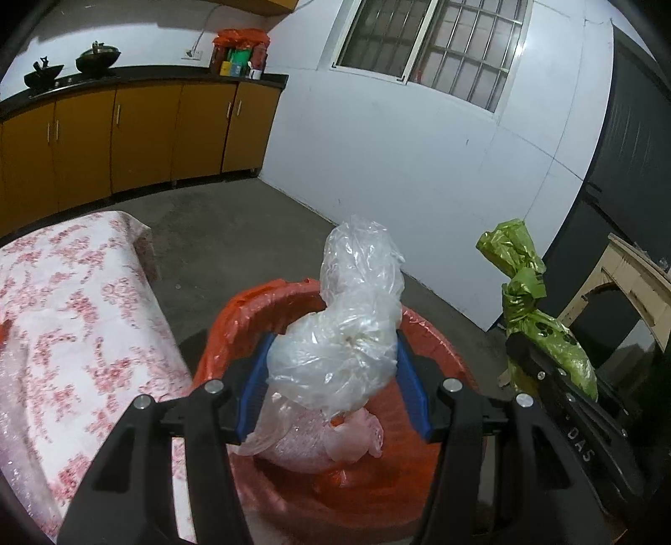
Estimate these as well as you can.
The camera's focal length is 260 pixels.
The green bag at <533, 310> appears at a camera distance of 0.135 m.
The range from the camera to the surface at <351, 267> is 0.126 m.
The camera sees the red basket at <252, 310> at a depth of 0.237 m.
From the lens, the surface at <349, 270> is about 0.125 m away.
Between the surface at <283, 184> and the surface at <419, 67>, the lens is nearest to the surface at <419, 67>.
The surface at <191, 115> has a depth from the camera of 1.147 m.
Measured point to point, the green bag at <533, 310> and the surface at <191, 115> are 1.719 m apart.
Straight-line distance, the surface at <379, 473> to the red basket at <252, 310>: 0.272 m.
